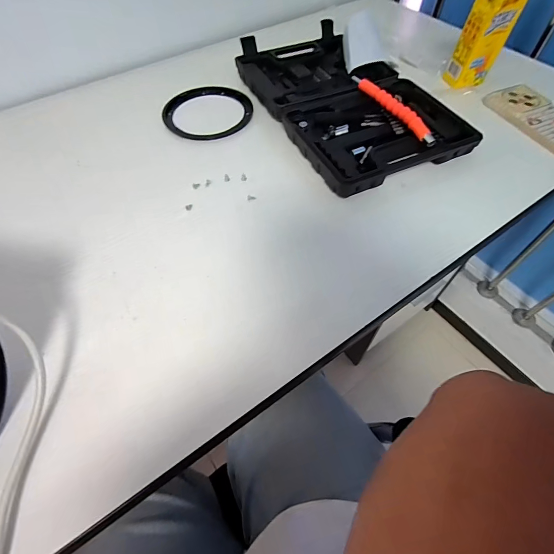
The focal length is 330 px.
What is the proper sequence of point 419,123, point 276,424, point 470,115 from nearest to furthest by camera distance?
point 419,123, point 276,424, point 470,115

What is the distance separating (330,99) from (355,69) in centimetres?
9.7

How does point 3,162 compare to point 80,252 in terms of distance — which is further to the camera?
point 3,162

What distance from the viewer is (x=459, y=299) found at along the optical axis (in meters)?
1.129

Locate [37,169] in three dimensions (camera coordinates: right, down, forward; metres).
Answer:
(-0.320, -0.144, 0.446)

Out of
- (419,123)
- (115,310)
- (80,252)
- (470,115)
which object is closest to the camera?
(115,310)

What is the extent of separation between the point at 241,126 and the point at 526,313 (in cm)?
102.1

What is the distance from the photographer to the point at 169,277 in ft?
1.135

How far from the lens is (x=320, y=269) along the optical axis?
41.9 centimetres

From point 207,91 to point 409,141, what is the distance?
326 mm

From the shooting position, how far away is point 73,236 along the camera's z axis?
1.255 ft

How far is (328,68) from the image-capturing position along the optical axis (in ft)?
1.848

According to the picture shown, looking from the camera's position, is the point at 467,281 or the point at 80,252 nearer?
the point at 80,252

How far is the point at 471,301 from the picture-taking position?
1.106m

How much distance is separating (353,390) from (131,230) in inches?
33.31

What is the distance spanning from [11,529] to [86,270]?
22.0 centimetres

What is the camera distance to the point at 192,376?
1.081 ft

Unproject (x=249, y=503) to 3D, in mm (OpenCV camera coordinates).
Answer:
(-35, 291, 430)

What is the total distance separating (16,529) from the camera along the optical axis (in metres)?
0.234

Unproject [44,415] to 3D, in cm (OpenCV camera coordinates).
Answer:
(-18.9, 11.3, 27.2)

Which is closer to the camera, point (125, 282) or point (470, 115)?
point (125, 282)

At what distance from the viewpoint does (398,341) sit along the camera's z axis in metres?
1.095

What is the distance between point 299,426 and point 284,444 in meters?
0.032
